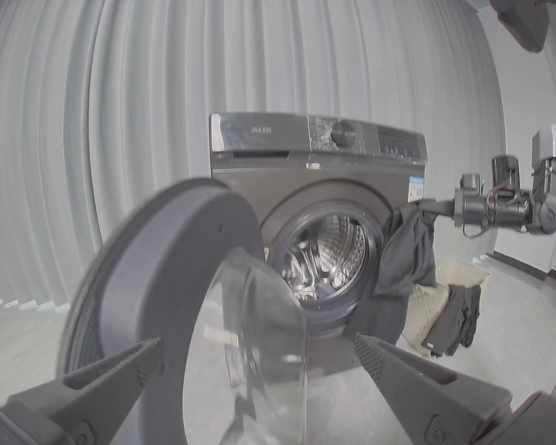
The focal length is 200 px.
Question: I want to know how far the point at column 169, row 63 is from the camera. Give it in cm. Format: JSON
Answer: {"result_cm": 71.8}

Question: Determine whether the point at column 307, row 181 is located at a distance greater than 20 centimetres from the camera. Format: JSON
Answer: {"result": true}

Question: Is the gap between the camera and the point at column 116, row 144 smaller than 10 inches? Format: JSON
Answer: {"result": false}

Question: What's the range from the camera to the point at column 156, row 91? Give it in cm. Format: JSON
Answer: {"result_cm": 73.3}

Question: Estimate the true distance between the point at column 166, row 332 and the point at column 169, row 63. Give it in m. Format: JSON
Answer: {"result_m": 1.102}

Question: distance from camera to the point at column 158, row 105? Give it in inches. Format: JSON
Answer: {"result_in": 29.6}

